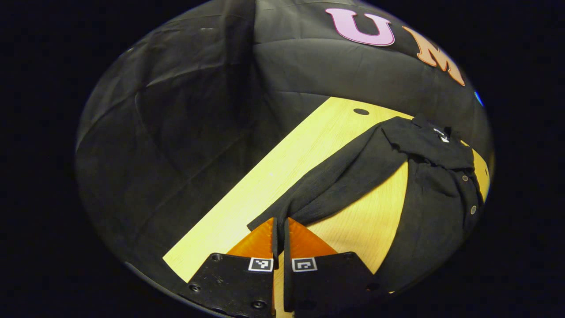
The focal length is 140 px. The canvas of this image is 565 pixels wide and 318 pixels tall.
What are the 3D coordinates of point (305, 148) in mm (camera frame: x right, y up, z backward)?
(43, 25, -259)

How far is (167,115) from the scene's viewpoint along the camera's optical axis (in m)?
0.275

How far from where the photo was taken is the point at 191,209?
1.359 ft

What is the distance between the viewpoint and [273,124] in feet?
2.617

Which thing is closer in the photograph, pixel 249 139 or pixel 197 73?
pixel 197 73

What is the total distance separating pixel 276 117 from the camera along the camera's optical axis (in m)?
0.767

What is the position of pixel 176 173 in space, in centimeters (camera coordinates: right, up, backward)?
(-33.4, -4.6, -34.8)

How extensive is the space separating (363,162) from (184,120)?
1.559 ft

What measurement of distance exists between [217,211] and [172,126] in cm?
32.6

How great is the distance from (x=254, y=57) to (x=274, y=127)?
1.593 ft

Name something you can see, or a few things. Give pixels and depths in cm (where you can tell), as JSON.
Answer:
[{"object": "black button-front garment", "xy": [437, 203]}, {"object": "light wooden table", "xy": [282, 168], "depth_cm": 22.7}]

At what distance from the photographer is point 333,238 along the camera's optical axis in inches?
5.17

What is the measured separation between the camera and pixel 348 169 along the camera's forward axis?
0.202 metres

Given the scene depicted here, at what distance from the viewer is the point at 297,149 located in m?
0.260

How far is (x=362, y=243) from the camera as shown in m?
0.117

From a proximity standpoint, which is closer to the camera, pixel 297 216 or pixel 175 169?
pixel 297 216

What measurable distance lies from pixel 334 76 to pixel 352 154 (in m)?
0.477
